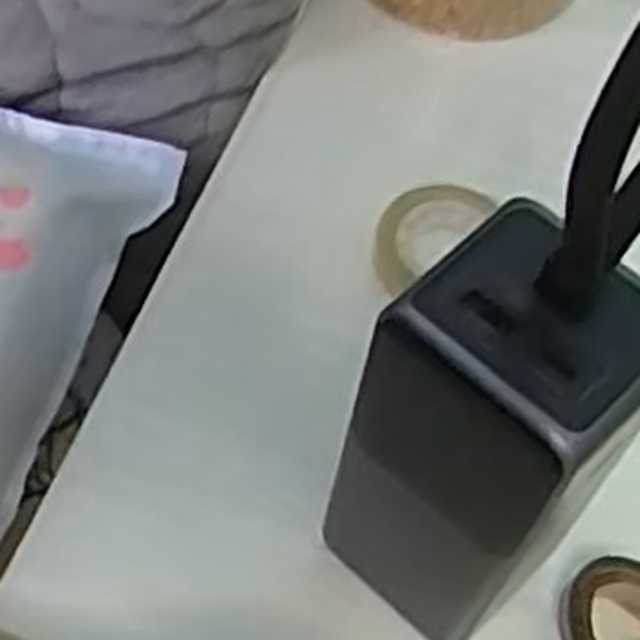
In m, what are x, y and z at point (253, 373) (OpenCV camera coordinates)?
(-0.022, 0.018, 0.398)

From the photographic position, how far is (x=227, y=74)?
46.7 cm

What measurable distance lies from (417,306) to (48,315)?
0.224 metres

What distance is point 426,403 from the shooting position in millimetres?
271

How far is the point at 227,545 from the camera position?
14.42 inches

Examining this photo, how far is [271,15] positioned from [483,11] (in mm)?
86

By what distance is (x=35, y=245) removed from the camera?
0.444 m

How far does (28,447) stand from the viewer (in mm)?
446

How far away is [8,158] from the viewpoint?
1.491 feet

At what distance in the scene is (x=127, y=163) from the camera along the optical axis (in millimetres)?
471

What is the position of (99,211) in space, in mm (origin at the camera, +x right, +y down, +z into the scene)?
(-84, -41, 457)

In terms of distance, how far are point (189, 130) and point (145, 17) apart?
0.050 m

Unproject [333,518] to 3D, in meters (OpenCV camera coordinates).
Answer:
(0.004, 0.058, 0.351)

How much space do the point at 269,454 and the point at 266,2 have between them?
0.558ft

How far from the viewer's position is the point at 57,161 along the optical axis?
46.4 cm

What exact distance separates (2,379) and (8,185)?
0.072 metres

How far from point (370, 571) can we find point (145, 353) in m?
0.107

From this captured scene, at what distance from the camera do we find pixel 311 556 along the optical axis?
1.196 ft
